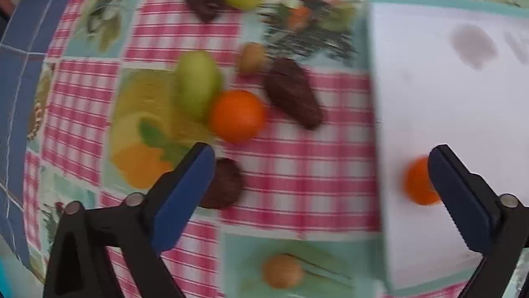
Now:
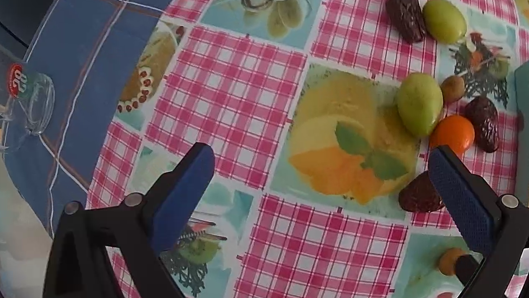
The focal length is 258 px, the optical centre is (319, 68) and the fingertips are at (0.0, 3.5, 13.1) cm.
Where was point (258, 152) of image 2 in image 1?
[94, 155]
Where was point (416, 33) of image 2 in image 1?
[203, 9]
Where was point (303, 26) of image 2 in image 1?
[121, 36]
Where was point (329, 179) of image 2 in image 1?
[138, 173]
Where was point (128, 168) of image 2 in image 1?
[37, 184]
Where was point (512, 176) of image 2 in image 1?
[368, 156]
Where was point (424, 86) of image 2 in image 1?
[185, 65]
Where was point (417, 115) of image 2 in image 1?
[183, 99]
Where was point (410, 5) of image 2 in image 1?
out of view
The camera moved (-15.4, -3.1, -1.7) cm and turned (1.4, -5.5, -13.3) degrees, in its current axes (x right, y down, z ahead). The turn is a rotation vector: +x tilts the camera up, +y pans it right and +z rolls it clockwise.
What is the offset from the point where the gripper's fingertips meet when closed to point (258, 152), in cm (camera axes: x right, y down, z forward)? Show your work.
Same point in image 1: (94, 155)
Lens distortion: too large to triangulate
Estimated depth ≈ 19.2 cm
Right of the camera ≈ -4.8 cm
Down from the camera ≈ 6.6 cm
Offset = (right, down, depth) - fingertips = (-4.8, 6.6, 19.2) - (0.0, 3.5, 13.1) = (-4.8, 3.1, 6.1) cm
Would closing now pinch that exact spot? no
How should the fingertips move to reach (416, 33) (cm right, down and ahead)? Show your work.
Same point in image 1: (203, 9)
Lens distortion: too large to triangulate
Estimated depth ≈ 22.5 cm
Right of the camera ≈ 9.0 cm
Down from the camera ≈ -3.3 cm
Offset = (right, down, depth) - fingertips = (9.0, -3.3, 22.5) - (0.0, 3.5, 13.1) = (9.0, -6.8, 9.4) cm
Would closing now pinch that exact spot? no
